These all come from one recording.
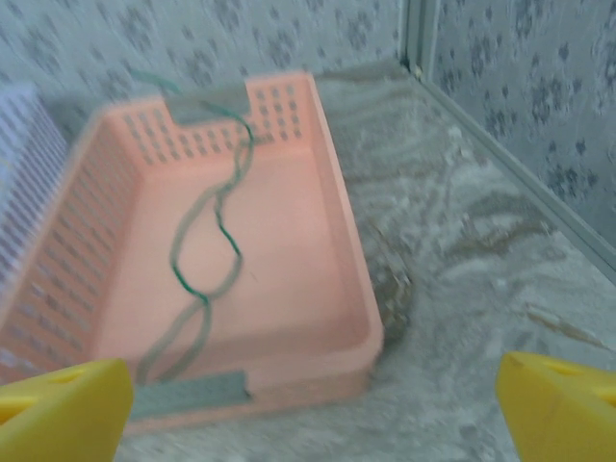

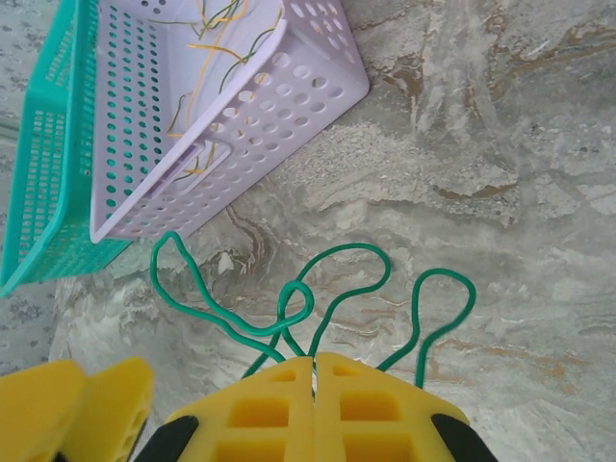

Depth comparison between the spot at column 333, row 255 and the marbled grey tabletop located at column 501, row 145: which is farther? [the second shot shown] spot at column 333, row 255
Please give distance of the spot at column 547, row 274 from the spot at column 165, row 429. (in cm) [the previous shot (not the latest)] 28.8
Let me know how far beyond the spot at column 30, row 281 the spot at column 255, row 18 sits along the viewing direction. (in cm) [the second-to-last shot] 25.5
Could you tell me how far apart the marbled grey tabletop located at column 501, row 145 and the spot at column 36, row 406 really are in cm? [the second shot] 21.0
